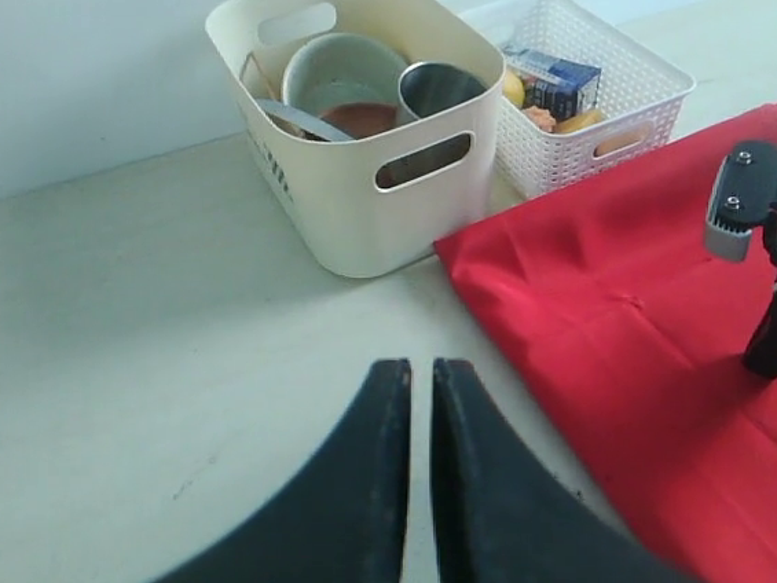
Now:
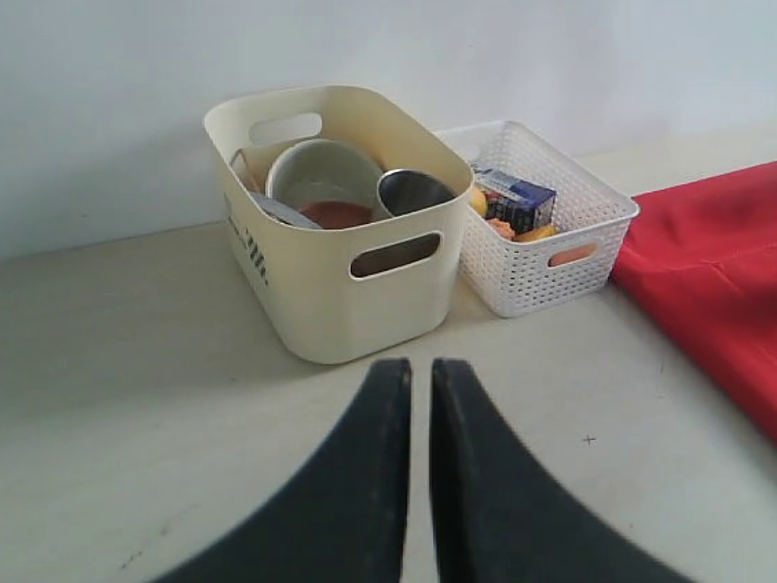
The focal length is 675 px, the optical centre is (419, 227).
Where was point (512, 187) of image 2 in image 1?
[551, 69]
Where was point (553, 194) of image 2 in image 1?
[598, 72]
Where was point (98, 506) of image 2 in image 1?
[146, 436]
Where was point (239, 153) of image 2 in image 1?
[250, 56]
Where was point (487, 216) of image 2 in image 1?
[524, 104]
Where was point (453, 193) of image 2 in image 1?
[483, 85]
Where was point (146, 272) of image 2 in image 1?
[171, 193]
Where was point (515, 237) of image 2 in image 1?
[555, 126]
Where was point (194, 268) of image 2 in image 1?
[219, 185]
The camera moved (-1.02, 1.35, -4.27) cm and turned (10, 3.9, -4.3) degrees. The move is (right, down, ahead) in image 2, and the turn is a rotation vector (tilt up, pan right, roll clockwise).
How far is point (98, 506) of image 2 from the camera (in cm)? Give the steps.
Match in image 1: (146, 436)
Lens distortion: small
With the camera's turn undone = (146, 436) rotated by (-10, -3.9, 4.3) degrees = (47, 558)
Disparity in y = 558 - 506 = 52 px
Pixels from centre = 558 - 227 = 331 px
Depth = (focal length × move down - pixels from centre × move ahead) / disparity = (675 × 1.35 - 331 × (-4.27)) / 52 = (911.25 - (-1413.37)) / 52 = 2324.62 / 52 = 44.7 cm
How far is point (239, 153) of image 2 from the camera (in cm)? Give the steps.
Match in image 1: (250, 56)
Lens distortion: small
With the camera's turn undone = (250, 56) rotated by (-10, -3.9, 4.3) degrees = (215, 162)
Disparity in x = 215 - 239 = -24 px
Pixels from centre = 215 - 419 = -204 px
Depth = (focal length × move right - pixels from centre × move ahead) / disparity = (675 × (-1.02) - (-204) × (-4.27)) / (-24) = (-688.5 - 871.08) / (-24) = -1559.58 / (-24) = 65.0 cm
